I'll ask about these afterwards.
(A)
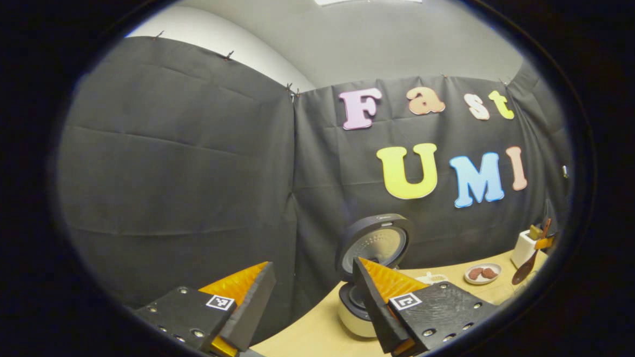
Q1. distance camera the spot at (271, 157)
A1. Maybe 1.008 meters.

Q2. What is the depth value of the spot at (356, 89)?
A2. The camera is 1.106 meters from the spot at (356, 89).

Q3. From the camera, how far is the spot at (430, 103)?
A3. Maybe 0.841 meters.

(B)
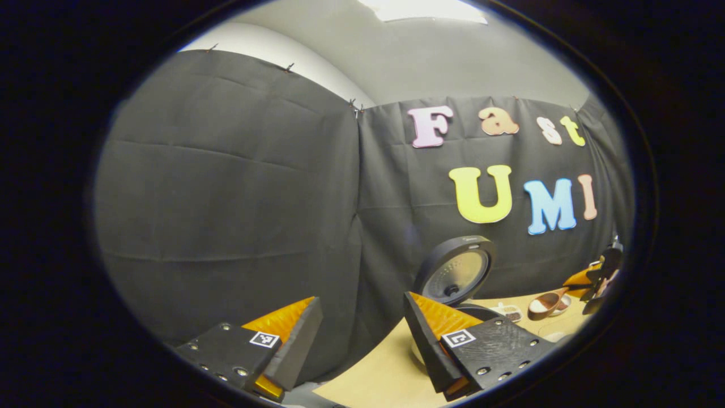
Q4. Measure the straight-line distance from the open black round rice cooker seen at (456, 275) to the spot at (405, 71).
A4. Close to 3.026 meters.

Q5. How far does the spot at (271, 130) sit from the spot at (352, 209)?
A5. That's roughly 0.663 meters.

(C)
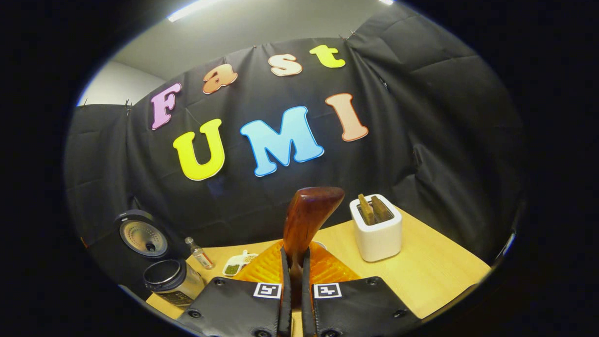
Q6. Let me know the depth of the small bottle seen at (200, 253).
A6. I'd estimate 0.480 meters.

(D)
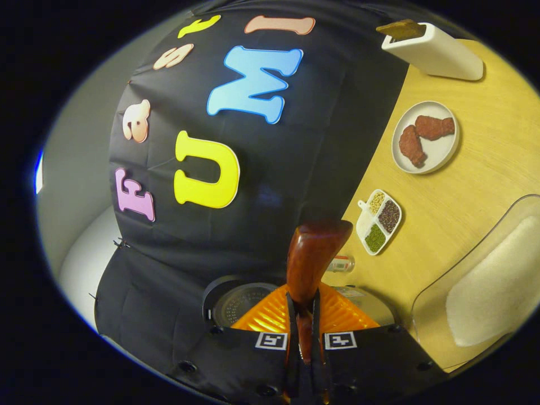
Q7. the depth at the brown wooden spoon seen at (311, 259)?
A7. 0.084 meters or so.

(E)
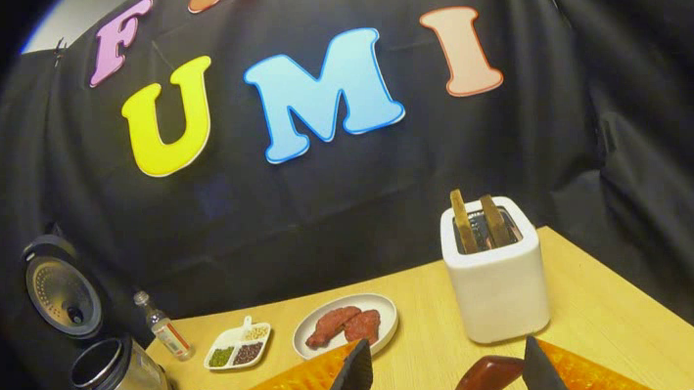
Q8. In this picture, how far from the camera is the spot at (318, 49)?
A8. It's about 0.752 meters away.

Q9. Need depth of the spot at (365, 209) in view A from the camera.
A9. Close to 0.906 meters.

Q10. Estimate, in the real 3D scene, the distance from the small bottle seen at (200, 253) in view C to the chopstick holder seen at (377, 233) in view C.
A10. Around 0.678 meters, point to point.

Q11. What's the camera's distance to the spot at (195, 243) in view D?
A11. I'd estimate 0.870 meters.

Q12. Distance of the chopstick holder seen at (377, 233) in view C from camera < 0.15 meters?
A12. no

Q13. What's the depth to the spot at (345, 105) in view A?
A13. About 1.103 meters.

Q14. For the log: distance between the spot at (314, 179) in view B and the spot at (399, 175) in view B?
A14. Somewhere around 0.476 meters.

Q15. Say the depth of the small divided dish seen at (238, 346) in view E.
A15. Depth: 0.570 meters.

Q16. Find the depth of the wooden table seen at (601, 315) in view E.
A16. Somewhere near 0.290 meters.

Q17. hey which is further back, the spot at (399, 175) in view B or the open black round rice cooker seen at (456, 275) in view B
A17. I think the spot at (399, 175) in view B.

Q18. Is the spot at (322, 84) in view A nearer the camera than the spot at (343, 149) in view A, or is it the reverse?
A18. Pretty sure it's the spot at (343, 149) in view A.

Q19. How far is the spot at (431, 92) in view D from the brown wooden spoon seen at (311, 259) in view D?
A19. The distance is about 0.547 meters.

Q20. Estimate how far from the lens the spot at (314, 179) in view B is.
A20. About 0.854 meters from the camera.

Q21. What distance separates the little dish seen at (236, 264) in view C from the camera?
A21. About 0.507 meters.

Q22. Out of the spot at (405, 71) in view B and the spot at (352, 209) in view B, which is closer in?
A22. The spot at (352, 209) in view B sits closer.

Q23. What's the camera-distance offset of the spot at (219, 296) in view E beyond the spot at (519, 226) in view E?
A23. The spot at (219, 296) in view E is 0.489 meters farther back.

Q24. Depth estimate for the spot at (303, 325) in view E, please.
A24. The camera is 0.551 meters from the spot at (303, 325) in view E.

